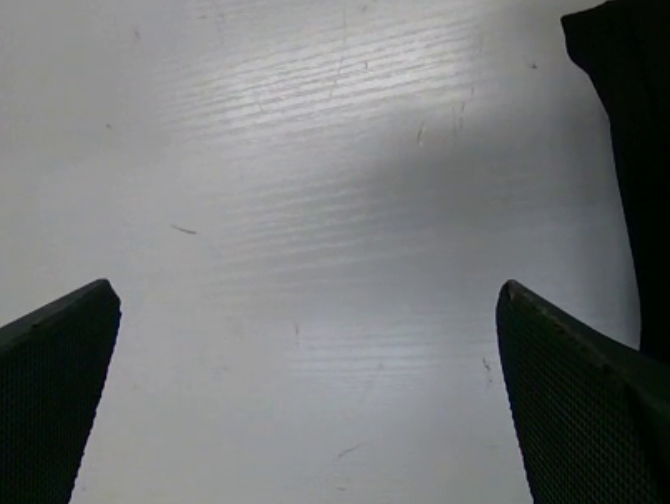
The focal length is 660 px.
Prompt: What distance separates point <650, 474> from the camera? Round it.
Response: Roughly 0.08m

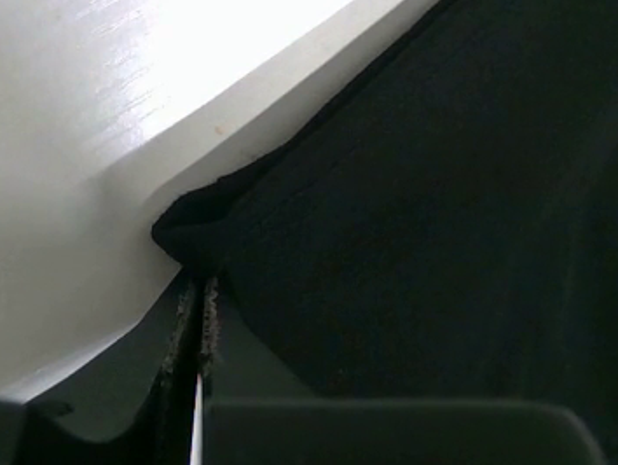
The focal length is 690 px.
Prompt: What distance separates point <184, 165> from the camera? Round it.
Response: Roughly 0.14m

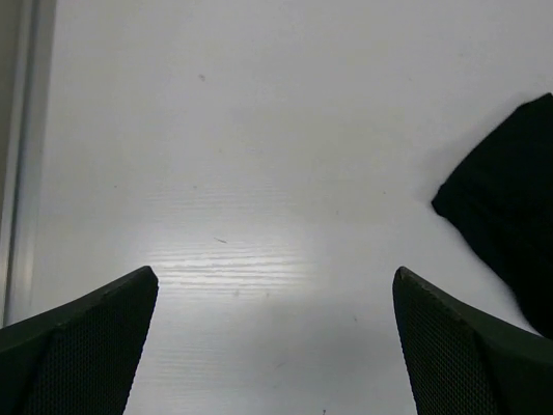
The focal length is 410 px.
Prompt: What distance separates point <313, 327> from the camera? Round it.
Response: Roughly 0.37m

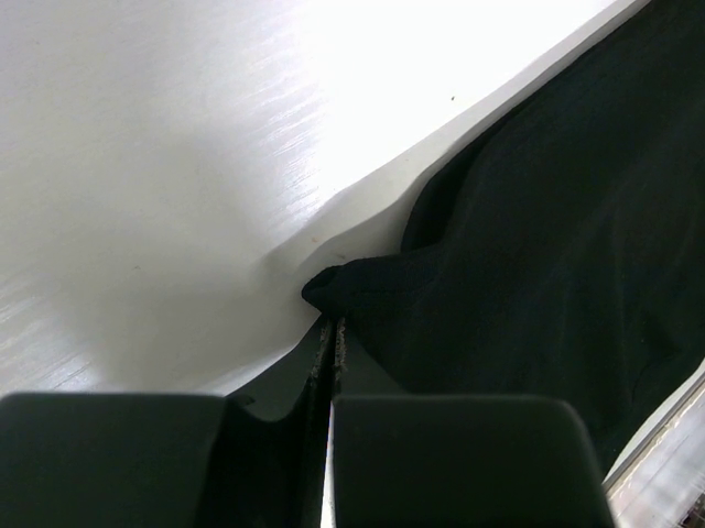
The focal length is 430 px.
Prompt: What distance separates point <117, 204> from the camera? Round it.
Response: Roughly 0.10m

